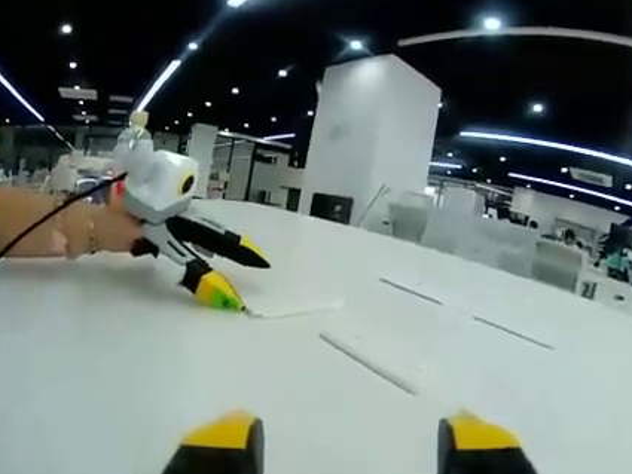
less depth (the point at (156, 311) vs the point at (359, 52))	the point at (156, 311)
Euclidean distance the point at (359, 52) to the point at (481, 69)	143.3 cm
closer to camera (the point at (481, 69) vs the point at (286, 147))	the point at (481, 69)
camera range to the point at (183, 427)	13.9 cm
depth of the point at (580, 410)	16.8 cm
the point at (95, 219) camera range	31.2 cm
